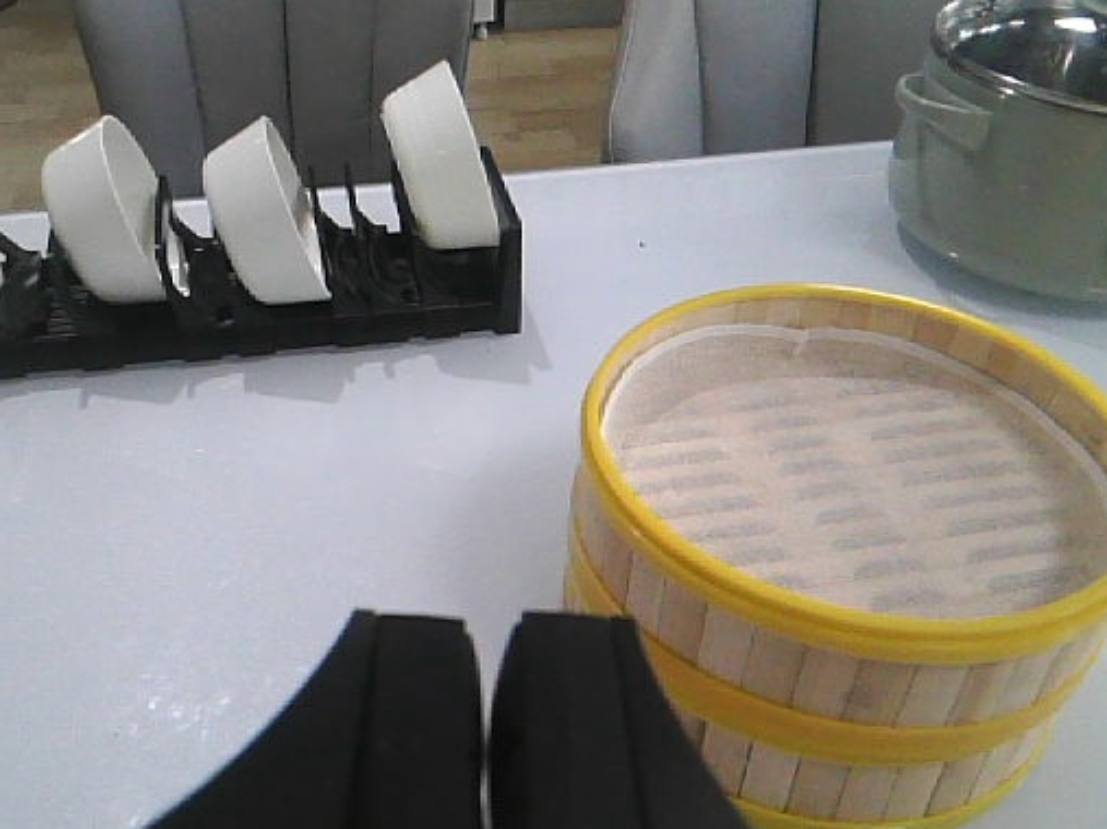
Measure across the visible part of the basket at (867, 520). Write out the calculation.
Physical size ≈ 20.6 cm
Edges: (584, 408), (1075, 688)
Apparent size = sqrt((1075 - 584)^2 + (688 - 408)^2) = 565 px
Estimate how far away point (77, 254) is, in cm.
63.7
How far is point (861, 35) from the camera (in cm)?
105.7
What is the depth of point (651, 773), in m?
0.09
